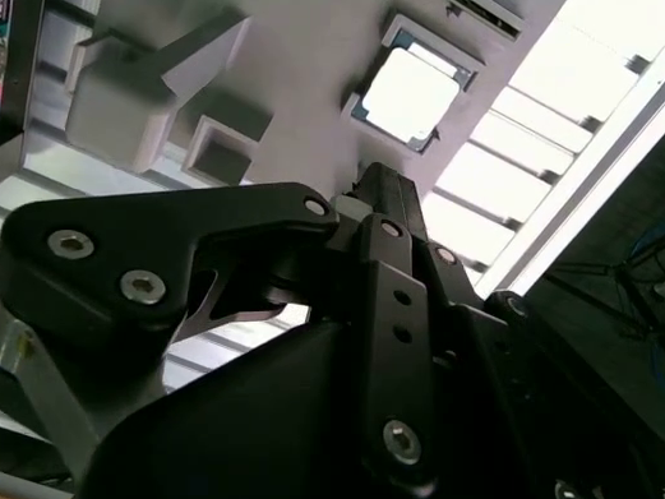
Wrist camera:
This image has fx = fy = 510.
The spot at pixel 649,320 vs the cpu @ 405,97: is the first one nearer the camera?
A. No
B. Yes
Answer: A. No
